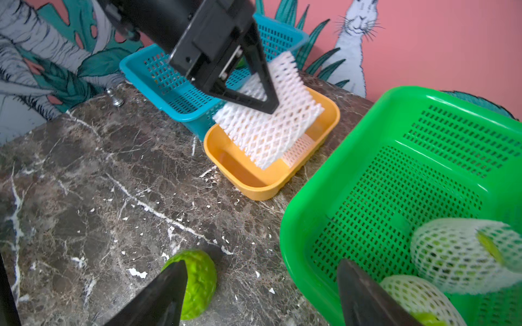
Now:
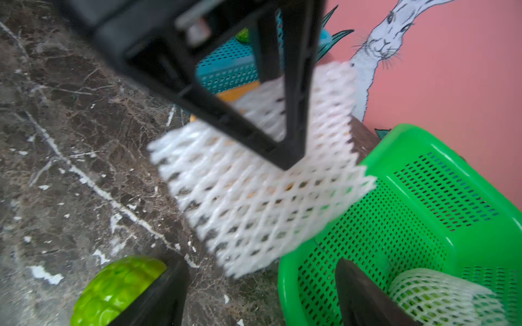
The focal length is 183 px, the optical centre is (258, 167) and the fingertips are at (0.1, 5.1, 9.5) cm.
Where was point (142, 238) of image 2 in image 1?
[190, 240]
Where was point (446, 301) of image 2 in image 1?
[453, 241]
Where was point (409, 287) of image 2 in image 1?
[421, 238]
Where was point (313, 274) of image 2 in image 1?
[329, 244]
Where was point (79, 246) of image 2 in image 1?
[152, 252]
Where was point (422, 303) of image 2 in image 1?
[434, 249]
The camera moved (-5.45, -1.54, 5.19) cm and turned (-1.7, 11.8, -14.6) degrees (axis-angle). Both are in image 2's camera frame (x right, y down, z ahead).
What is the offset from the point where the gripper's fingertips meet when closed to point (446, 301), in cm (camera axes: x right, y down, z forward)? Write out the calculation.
In image 1: (453, 241)
Lens distortion: small
With the camera's turn undone = (453, 241) rotated by (1.7, -11.8, 14.6) degrees = (366, 258)
Disparity in x = 366 − 446 = -80 px
Pixels from centre = 366 − 258 = 108 px
Depth = (focal length × move right − pixels from centre × move ahead) ÷ disparity = (183 × (-5.45) − 108 × 5.19) ÷ (-80) = (-997.35 − 560.52) ÷ (-80) = -1557.87 ÷ (-80) = 19.5 cm
Right of the camera ≈ 20.1 cm
Down from the camera ≈ 13.4 cm
From the fingertips = (right, down, depth) − fingertips = (20.1, 13.4, 19.5) − (0.1, 5.1, 9.5) = (20.0, 8.3, 10.0) cm
Between the fingers? no
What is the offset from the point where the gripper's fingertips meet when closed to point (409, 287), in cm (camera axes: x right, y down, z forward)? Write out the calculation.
In image 1: (421, 238)
Lens distortion: small
With the camera's turn undone = (421, 238) rotated by (1.7, -11.8, 14.6) degrees = (344, 252)
Disparity in x = 344 − 409 = -65 px
Pixels from centre = 344 − 258 = 86 px
Depth = (focal length × move right − pixels from centre × move ahead) ÷ disparity = (183 × (-5.45) − 86 × 5.19) ÷ (-65) = (-997.35 − 446.34) ÷ (-65) = -1443.69 ÷ (-65) = 22.2 cm
Right of the camera ≈ 18.4 cm
Down from the camera ≈ 13.6 cm
From the fingertips = (right, down, depth) − fingertips = (18.4, 13.6, 22.2) − (0.1, 5.1, 9.5) = (18.3, 8.5, 12.7) cm
Between the fingers? no
